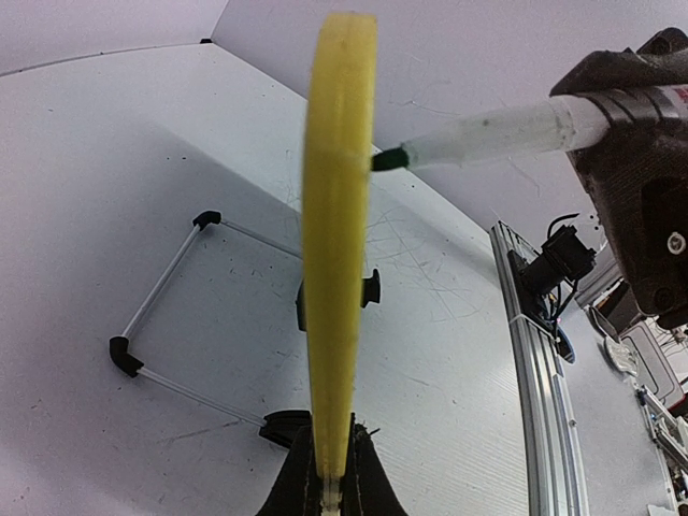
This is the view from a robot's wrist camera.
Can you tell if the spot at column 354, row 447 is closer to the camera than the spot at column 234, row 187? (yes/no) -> Yes.
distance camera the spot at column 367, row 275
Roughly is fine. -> 377 millimeters.
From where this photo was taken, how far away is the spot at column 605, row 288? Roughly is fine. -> 720 millimeters.
